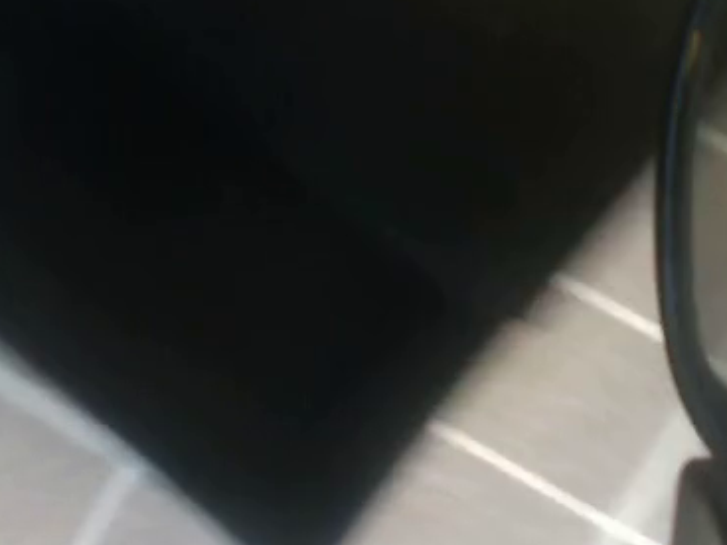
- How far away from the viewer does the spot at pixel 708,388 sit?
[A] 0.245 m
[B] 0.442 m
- A
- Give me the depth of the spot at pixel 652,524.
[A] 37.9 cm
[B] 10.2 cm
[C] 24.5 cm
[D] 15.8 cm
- C
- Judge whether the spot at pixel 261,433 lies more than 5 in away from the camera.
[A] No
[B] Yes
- B
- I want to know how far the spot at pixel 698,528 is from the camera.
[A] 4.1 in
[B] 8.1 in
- A
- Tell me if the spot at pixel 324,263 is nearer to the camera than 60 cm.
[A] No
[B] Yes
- B
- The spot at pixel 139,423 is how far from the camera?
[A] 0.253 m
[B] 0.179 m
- A
